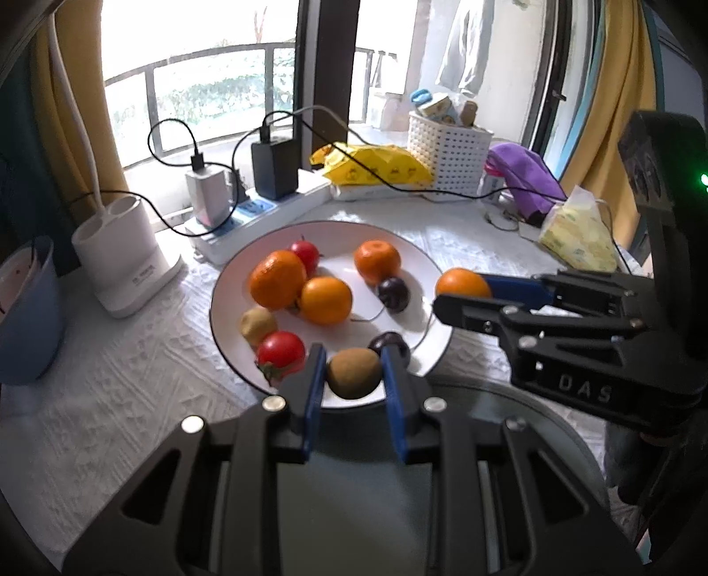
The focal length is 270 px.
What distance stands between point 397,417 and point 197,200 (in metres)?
0.26

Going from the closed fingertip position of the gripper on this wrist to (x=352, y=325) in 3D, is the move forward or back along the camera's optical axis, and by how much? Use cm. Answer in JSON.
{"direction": "forward", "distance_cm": 6.7}

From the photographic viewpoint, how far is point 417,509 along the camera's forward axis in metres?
0.11

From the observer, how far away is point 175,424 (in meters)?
0.13

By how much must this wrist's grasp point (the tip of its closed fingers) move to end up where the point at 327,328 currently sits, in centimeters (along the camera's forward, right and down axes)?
(6.3, -1.7, -0.4)

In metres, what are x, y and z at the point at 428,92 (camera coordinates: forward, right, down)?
(0.303, 0.109, -0.275)

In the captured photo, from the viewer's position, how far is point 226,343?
0.505 ft

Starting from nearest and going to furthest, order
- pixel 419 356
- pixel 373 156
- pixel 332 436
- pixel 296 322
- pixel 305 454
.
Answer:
pixel 305 454
pixel 332 436
pixel 419 356
pixel 296 322
pixel 373 156

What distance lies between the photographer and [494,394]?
16.3 centimetres

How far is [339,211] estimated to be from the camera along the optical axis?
0.33 metres

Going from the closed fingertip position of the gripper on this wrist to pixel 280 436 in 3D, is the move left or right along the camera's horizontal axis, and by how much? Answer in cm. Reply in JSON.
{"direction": "left", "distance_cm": 2.1}

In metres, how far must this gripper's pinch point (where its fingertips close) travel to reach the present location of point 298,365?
0.04

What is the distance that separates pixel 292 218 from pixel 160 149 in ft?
5.12

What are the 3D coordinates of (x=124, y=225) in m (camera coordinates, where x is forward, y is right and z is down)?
(0.185, -0.216, -0.057)

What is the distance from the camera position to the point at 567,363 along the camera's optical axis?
6.0 cm

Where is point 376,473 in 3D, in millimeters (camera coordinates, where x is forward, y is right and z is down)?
(126, 14, 105)

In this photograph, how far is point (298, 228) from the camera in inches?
9.55

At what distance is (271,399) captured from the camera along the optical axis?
80 mm

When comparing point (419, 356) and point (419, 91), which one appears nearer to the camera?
point (419, 356)

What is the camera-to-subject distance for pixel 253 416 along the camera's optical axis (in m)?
0.07

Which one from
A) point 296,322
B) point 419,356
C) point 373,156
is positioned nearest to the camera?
point 419,356

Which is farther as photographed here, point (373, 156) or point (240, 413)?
point (373, 156)

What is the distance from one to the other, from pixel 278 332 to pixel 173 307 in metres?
0.12

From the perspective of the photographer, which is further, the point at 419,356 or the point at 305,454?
the point at 419,356

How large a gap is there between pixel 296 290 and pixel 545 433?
0.21 metres

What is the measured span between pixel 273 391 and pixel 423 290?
0.468 feet

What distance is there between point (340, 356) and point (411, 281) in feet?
0.43
